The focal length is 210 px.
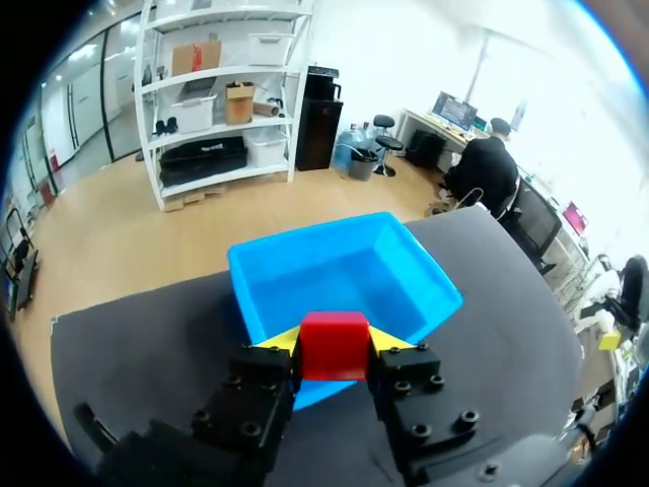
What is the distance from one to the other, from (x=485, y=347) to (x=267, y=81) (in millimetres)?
2016

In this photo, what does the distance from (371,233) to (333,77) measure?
5.931ft

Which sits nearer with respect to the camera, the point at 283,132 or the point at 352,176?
the point at 283,132

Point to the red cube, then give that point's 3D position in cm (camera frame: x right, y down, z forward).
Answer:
(332, 347), at (-0.1, 4.9, 9.7)

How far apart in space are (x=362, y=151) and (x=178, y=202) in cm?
166.2

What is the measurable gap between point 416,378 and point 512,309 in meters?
0.426

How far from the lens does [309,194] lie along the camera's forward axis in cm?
163.4

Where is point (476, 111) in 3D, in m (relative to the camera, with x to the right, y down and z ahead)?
(1.745, -1.687, 1.781)

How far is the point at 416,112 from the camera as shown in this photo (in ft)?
6.770

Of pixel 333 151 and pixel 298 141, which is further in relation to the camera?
pixel 333 151

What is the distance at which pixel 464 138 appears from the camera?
1.868 metres

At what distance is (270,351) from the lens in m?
0.080

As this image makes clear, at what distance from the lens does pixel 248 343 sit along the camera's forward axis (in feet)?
0.697

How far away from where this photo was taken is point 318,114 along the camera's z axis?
4.854ft

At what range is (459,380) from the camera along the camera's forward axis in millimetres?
213

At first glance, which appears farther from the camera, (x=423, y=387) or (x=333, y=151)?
(x=333, y=151)

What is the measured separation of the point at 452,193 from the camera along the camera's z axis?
1580 mm

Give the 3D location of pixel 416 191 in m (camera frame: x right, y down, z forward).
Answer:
(0.863, -0.600, 2.078)
